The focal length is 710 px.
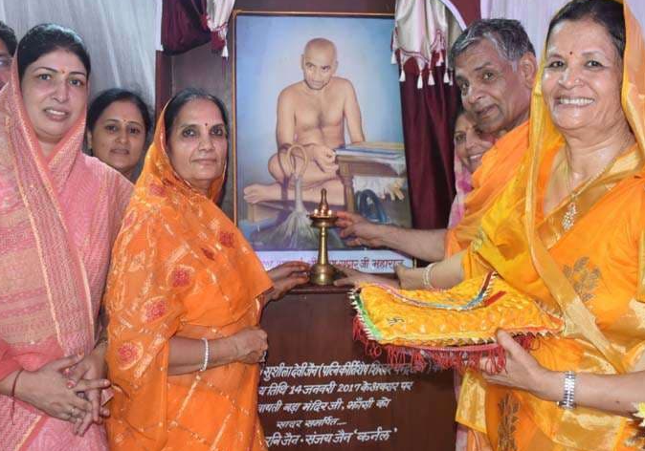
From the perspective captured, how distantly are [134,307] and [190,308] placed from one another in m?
0.22

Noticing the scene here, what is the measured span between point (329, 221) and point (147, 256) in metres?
0.93

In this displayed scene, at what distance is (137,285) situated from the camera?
7.22 feet

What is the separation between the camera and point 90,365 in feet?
7.08

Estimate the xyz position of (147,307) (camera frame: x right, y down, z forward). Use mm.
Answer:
(-540, 253, 2198)

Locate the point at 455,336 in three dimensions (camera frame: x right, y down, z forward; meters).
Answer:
(0.31, 0.26, 1.67)

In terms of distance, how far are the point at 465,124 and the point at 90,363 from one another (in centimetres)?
217

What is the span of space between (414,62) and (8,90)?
236 centimetres

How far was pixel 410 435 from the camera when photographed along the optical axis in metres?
2.96

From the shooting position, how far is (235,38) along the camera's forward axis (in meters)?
3.99

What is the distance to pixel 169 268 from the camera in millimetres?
2283

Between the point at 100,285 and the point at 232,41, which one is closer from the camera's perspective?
the point at 100,285

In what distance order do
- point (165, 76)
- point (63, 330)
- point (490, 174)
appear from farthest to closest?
point (165, 76), point (490, 174), point (63, 330)

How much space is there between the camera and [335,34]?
4068 mm

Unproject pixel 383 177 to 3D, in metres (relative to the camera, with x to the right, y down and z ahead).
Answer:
(0.35, -0.28, 4.13)

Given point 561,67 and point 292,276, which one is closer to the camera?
point 561,67

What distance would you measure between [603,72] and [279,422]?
1890 mm

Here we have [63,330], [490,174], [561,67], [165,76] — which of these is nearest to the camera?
[561,67]

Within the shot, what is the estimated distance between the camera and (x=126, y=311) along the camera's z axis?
2187mm

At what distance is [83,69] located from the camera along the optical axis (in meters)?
2.33

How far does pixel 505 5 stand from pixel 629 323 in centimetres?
299

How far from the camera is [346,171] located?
412 cm

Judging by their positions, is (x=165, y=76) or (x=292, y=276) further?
(x=165, y=76)
